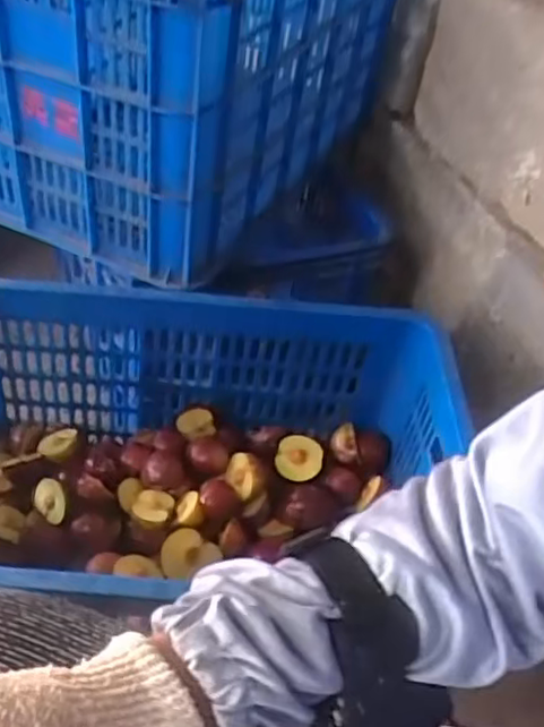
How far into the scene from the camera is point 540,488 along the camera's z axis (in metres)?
0.296

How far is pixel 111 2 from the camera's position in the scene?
663 millimetres

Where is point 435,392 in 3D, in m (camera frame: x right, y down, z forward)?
(0.158, 0.032, 0.759)

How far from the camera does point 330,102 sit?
972mm

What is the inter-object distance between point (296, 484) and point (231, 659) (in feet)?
1.828

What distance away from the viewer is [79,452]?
2.695ft

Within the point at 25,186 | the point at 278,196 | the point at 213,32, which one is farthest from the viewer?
the point at 278,196

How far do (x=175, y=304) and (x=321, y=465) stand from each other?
24.2 cm

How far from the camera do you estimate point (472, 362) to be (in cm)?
97.0

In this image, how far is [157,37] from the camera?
66.9 centimetres

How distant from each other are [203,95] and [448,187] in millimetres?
399

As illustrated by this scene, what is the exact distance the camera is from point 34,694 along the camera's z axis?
235 millimetres

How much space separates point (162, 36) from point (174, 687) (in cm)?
57.1

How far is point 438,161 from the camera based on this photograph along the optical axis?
1012mm

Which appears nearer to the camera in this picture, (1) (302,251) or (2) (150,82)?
(2) (150,82)

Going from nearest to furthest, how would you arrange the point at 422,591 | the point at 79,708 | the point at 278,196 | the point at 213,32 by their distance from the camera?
the point at 79,708, the point at 422,591, the point at 213,32, the point at 278,196

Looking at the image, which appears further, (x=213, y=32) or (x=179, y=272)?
(x=179, y=272)

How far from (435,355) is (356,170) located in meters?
0.413

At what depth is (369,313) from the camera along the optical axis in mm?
795

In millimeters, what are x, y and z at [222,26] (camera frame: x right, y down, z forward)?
(-47, -280, 677)

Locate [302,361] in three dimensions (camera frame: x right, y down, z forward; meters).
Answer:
(0.031, 0.001, 0.837)

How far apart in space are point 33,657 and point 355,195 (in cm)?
87.2
